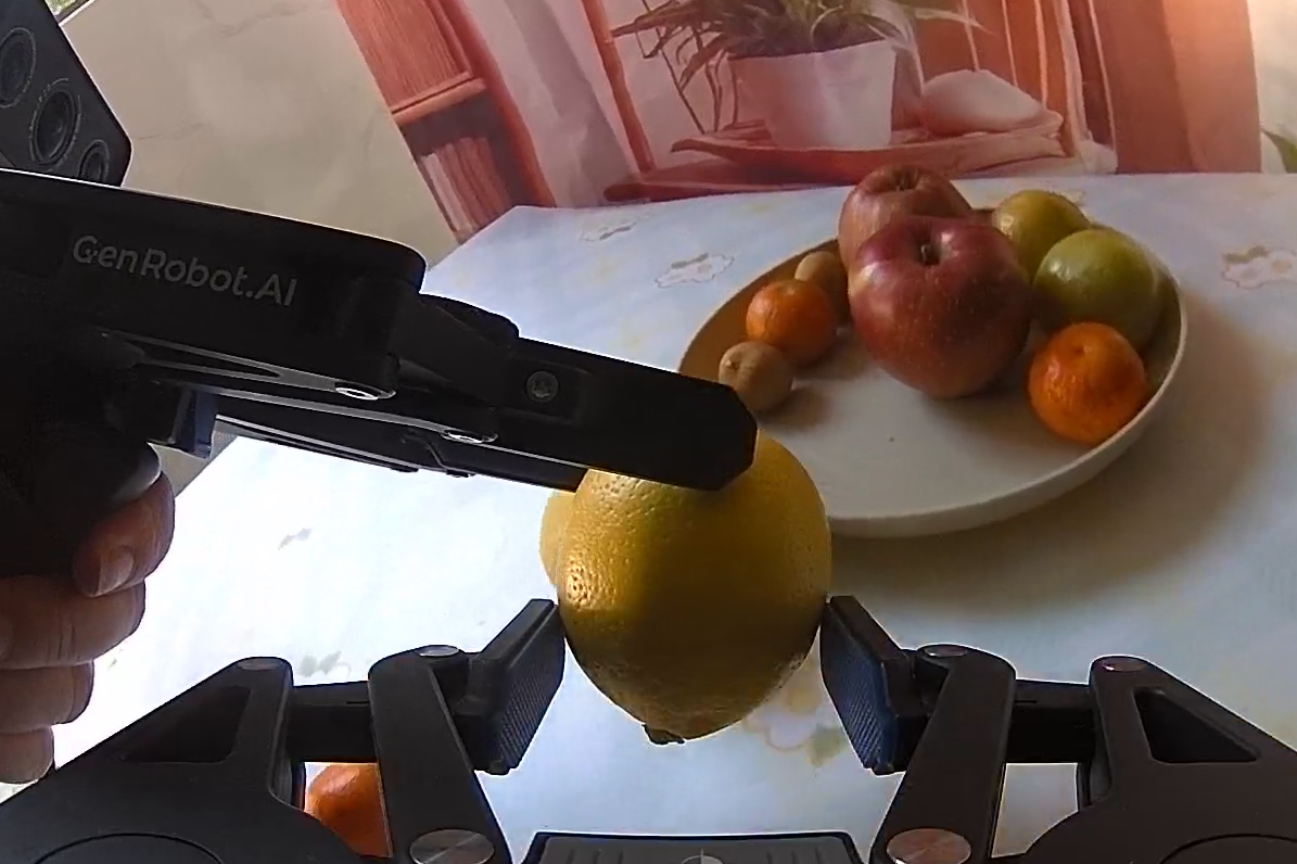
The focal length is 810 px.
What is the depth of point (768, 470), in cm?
13.3
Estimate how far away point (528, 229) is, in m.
0.647
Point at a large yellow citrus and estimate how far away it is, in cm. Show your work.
Position in the image: (689, 596)
Edges: (564, 622), (830, 563)
Size in pixels = √((830 - 564)² + (622 - 563)²) = 272 px
Actual size ≈ 4.5 cm
Depth = focal length × actual size / size in pixels = 810 × 4.5 / 272 = 13.4 cm
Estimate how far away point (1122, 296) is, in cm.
24.4
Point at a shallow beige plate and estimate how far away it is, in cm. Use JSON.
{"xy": [894, 459], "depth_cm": 27.1}
